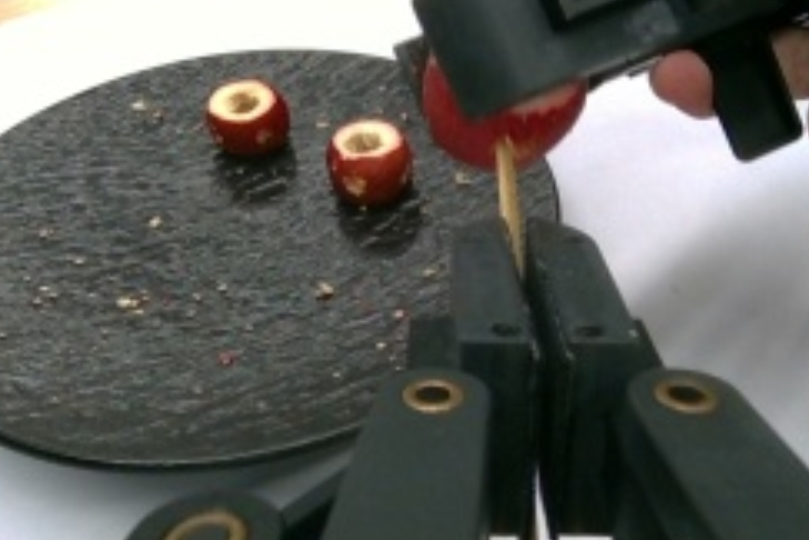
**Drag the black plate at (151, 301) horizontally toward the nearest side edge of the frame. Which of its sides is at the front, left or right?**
left

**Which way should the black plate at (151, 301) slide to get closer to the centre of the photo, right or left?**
right

